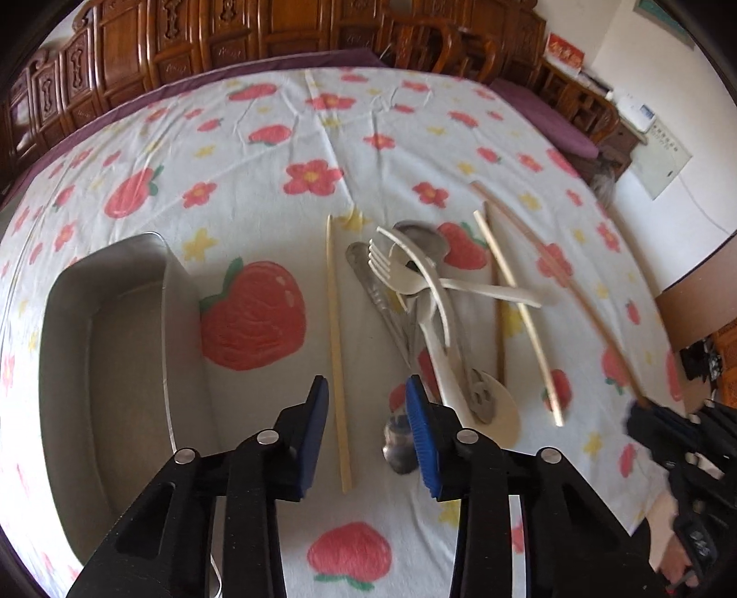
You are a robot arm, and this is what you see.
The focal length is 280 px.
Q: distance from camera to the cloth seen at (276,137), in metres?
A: Around 0.256 m.
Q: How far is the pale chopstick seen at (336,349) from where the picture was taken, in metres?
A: Around 0.173 m.
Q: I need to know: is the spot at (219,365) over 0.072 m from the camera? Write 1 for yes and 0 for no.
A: 1
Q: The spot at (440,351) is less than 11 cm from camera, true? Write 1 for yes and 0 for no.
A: 0
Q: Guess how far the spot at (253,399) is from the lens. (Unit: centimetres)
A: Around 15.4 cm.
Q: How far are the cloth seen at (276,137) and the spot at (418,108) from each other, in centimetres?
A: Around 21.4 cm.
